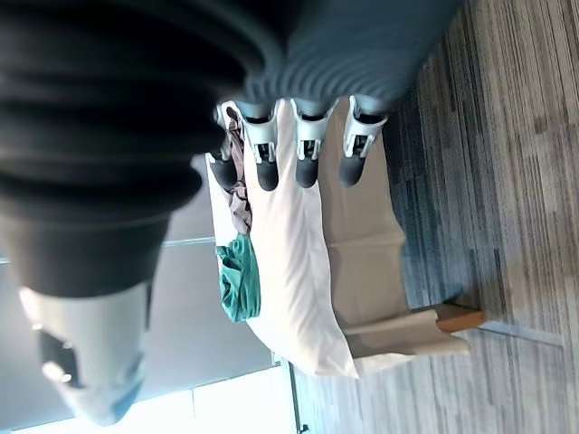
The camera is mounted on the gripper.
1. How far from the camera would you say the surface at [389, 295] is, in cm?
I'd say 64.9 centimeters.
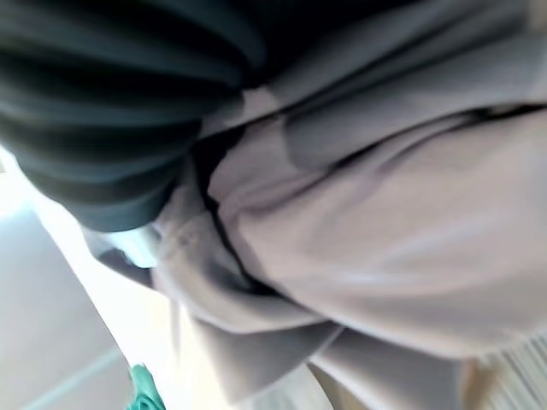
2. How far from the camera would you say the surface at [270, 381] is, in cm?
I'd say 10.8 centimeters.
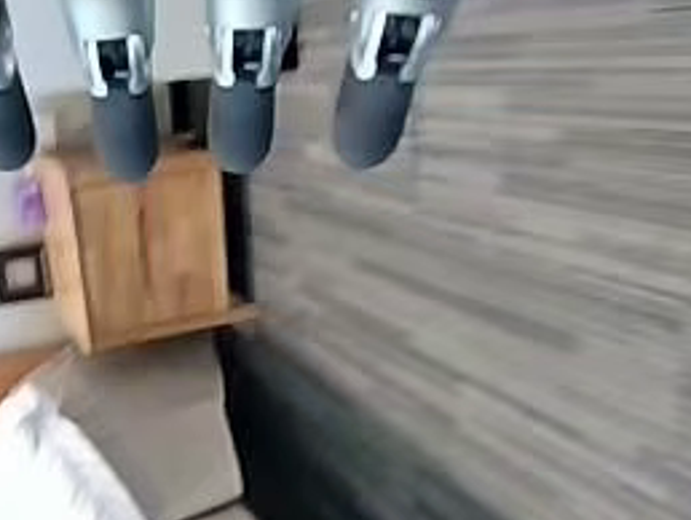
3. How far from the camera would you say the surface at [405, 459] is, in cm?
I'd say 134.2 centimeters.
